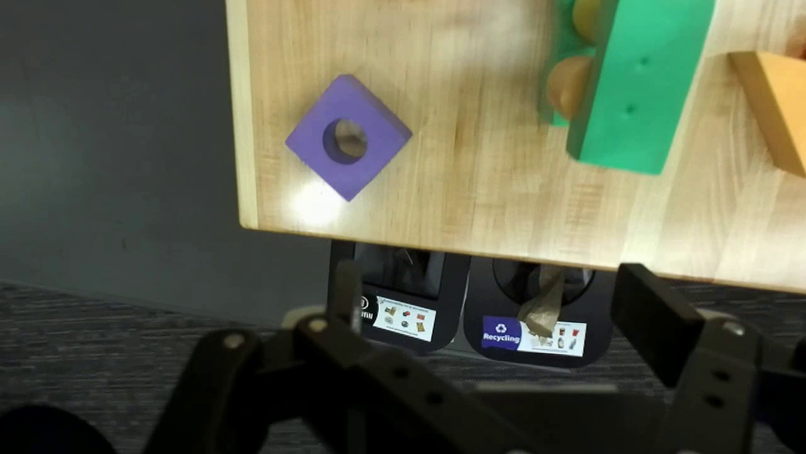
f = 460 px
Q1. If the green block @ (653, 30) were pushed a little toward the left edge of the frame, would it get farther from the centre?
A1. No

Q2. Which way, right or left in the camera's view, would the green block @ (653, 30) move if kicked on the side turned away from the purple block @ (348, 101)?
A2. Left

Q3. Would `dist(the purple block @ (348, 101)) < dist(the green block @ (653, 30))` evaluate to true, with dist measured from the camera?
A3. No

